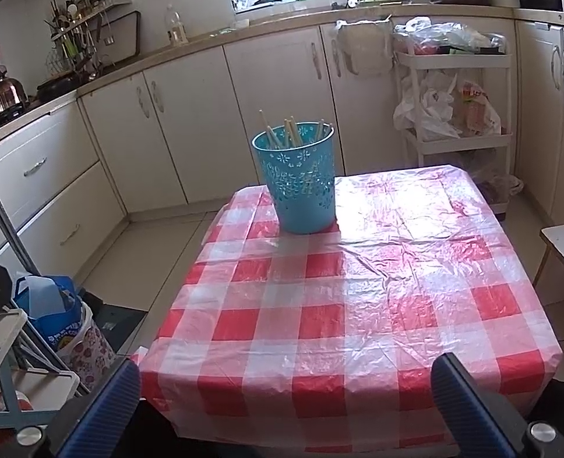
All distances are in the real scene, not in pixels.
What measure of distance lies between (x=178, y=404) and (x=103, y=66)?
74.41 inches

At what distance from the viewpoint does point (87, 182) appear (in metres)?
1.47

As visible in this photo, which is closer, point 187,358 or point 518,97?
point 187,358

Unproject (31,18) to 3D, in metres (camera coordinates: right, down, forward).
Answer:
(-1.481, -1.297, 1.465)

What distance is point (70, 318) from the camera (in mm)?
721

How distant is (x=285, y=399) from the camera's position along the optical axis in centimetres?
34.4

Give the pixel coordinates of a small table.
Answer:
(342, 302)

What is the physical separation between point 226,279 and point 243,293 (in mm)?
48

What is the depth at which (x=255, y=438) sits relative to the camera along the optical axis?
37.6 centimetres

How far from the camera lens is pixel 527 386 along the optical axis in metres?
0.28

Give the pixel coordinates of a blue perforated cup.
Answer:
[296,182]

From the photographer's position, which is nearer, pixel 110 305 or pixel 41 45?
pixel 110 305

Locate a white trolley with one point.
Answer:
(456,103)

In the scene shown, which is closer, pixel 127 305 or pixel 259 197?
pixel 259 197

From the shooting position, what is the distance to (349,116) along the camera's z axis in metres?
1.31

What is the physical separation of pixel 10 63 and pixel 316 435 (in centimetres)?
222.6

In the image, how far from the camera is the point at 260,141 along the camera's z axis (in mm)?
580

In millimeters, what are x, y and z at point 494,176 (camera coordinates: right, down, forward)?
(754, -202, 1113)

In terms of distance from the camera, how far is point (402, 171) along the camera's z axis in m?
0.71

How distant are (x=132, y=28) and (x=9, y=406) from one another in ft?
6.22
